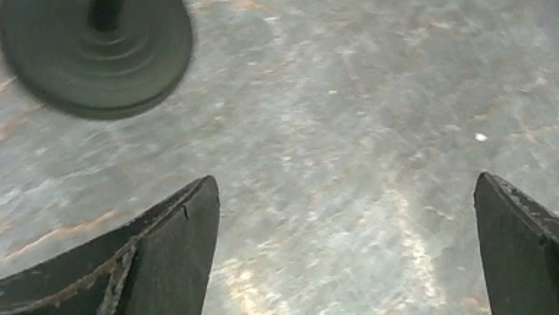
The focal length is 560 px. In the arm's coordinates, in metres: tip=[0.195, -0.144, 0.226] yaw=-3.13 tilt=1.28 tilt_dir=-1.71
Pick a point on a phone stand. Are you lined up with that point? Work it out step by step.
Phone stand: at (96, 35)
Going straight down, the gripper lands at: (185, 266)
Error right in the picture ≈ -0.069 m
Error up in the picture ≈ 0.127 m
Picture right, in the arm's axes = (cos(yaw), sin(yaw)) = (cos(-3.13), sin(-3.13)) = (-1.000, -0.012)
Picture up, in the arm's axes = (-sin(yaw), cos(yaw)) = (0.012, -1.000)
Move = error right · picture right + error up · picture up = -0.069 · (-1.000, -0.012) + 0.127 · (0.012, -1.000) = (0.071, -0.126) m
Goal = tip + move = (0.195, -0.144) + (0.071, -0.126) = (0.266, -0.270) m
Length of the move = √(0.071² + (-0.126)²) = 0.145 m
Lined up (within 0.02 m)? 0.145 ≥ 0.02, so no
